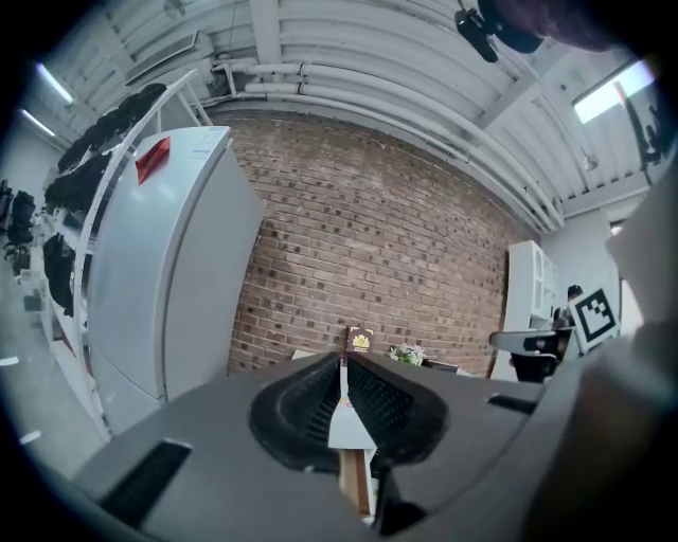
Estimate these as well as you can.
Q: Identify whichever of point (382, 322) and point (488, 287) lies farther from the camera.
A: point (488, 287)
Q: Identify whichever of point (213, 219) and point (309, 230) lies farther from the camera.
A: point (309, 230)
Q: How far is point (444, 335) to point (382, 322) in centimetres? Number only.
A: 52.0
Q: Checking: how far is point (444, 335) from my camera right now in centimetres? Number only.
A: 100.4
